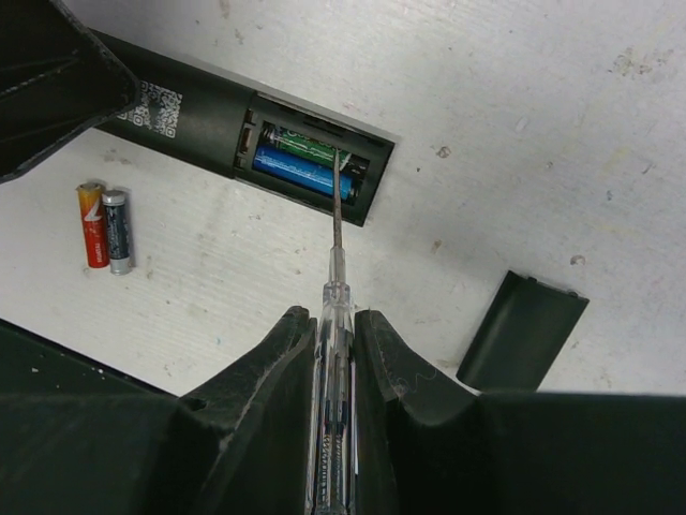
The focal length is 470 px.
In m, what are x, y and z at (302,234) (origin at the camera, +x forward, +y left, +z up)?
(0.222, 0.019, 0.011)

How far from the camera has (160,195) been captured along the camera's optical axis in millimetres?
224

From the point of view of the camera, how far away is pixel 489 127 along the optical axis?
190 millimetres

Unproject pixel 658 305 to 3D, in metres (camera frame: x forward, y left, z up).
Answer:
(0.211, -0.144, -0.022)

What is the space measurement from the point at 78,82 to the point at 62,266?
5.08 inches

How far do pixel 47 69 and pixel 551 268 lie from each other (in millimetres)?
209

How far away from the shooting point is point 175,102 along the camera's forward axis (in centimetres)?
18.9

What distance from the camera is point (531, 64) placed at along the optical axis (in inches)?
7.02

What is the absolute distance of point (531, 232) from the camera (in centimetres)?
20.5

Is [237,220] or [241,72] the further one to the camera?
[237,220]

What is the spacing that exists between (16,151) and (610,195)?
219 mm

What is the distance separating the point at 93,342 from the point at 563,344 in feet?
0.84

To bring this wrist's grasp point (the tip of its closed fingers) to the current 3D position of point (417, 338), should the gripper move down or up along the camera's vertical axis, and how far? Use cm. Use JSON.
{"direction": "down", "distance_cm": 2.3}

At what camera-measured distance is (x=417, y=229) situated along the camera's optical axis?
0.697 ft

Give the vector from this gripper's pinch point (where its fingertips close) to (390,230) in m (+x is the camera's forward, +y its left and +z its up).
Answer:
(0.065, -0.025, 0.031)

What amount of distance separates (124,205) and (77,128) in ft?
0.23

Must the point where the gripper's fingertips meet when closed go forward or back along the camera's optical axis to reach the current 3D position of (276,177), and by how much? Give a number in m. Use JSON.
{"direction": "forward", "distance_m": 0.051}

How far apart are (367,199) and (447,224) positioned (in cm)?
4.0

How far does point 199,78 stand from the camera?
0.19 meters

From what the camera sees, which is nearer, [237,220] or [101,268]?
[237,220]

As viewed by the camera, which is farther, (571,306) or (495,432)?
(571,306)

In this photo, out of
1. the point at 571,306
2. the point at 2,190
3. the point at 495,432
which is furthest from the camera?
the point at 2,190

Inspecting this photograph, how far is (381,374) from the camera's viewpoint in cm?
8.6

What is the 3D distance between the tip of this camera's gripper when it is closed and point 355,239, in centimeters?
7.5

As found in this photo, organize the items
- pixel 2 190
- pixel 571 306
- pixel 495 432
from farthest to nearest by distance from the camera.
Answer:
pixel 2 190
pixel 571 306
pixel 495 432

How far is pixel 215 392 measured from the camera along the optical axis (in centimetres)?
7.7

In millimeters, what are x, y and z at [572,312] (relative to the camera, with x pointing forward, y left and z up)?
(213, -106, -25)
